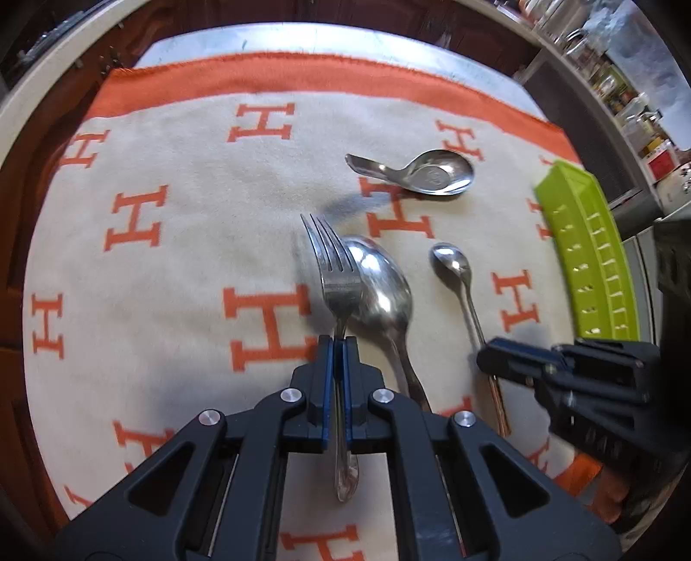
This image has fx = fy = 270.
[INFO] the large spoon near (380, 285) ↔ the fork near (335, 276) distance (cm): 3
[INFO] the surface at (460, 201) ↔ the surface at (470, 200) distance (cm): 1
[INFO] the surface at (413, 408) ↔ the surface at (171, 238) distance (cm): 15
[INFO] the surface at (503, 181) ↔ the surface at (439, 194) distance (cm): 9
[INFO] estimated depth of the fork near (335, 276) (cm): 12
